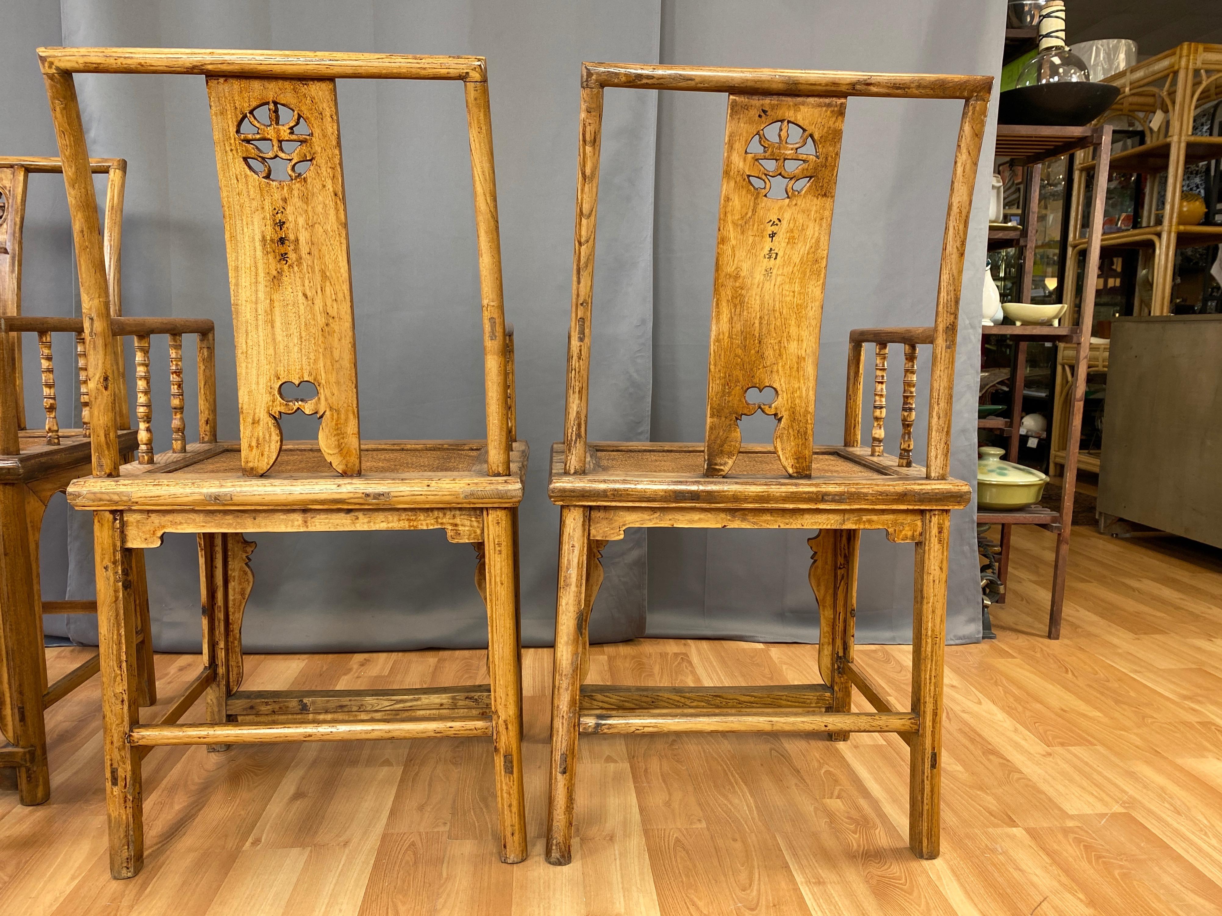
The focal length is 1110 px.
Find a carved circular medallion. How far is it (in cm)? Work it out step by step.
Location: (275, 142)
Endpoints: (256, 106), (295, 178)
Size in pixels = sqrt((295 - 256)^2 + (178 - 106)^2) = 82 px
Real size ≈ 9.9 cm
Distance from the camera = focal length * real size / size in pixels = 1110 * 9.9 / 82 = 134.0 cm
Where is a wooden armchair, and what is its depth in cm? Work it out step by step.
Location: (271, 469)
Endpoints: (265, 54), (314, 738)
Size in pixels = sqrt((314 - 265)^2 + (738 - 54)^2) = 686 px
Real size ≈ 87.9 cm
Distance from the camera = focal length * real size / size in pixels = 1110 * 87.9 / 686 = 142.2 cm
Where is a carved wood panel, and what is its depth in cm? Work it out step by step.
Location: (288, 264)
Endpoints: (270, 81), (340, 473)
Size in pixels = sqrt((340 - 270)^2 + (473 - 81)^2) = 398 px
Real size ≈ 48.9 cm
Distance from the camera = focal length * real size / size in pixels = 1110 * 48.9 / 398 = 136.4 cm
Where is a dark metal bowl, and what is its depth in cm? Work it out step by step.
Location: (1056, 104)
Endpoints: (997, 110), (1119, 93)
Size in pixels = sqrt((1119 - 997)^2 + (110 - 93)^2) = 123 px
Real size ≈ 25.5 cm
Distance from the camera = focal length * real size / size in pixels = 1110 * 25.5 / 123 = 230.1 cm
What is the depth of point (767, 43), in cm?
221.4
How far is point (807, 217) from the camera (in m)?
1.384
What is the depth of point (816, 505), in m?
1.470
